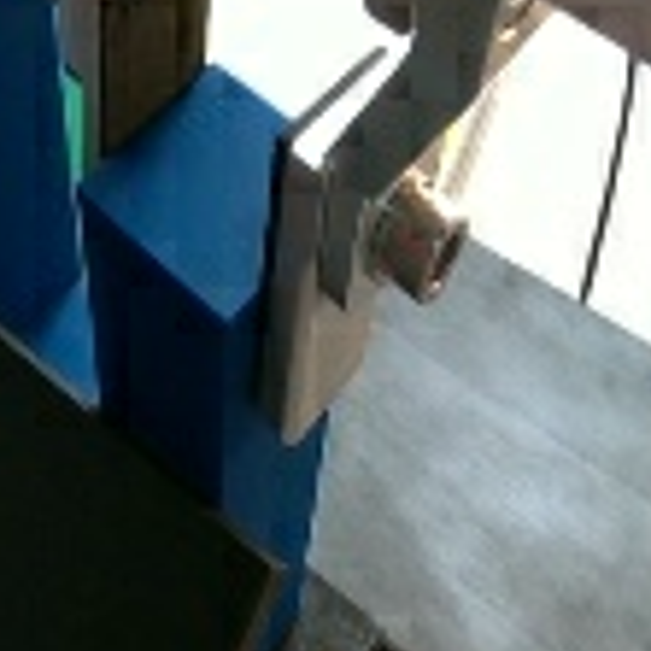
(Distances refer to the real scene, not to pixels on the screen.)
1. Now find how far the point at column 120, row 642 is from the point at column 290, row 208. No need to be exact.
About 6 cm.
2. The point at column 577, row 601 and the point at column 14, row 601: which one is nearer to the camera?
The point at column 14, row 601.
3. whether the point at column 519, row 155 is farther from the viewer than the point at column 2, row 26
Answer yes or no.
Yes.
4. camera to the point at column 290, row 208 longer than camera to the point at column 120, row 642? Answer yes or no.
No.
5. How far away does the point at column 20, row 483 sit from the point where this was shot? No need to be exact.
About 15 cm.
